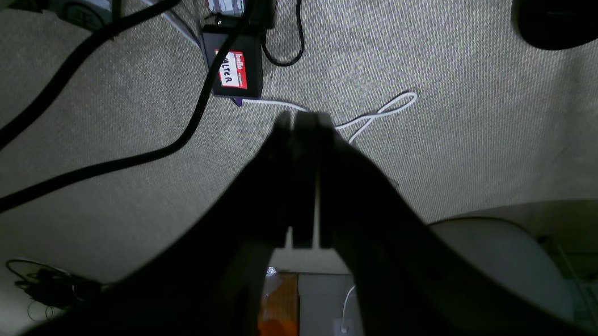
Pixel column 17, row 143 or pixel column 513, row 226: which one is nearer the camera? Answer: pixel column 17, row 143
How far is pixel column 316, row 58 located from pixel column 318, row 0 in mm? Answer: 108
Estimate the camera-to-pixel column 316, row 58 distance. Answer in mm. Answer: 612
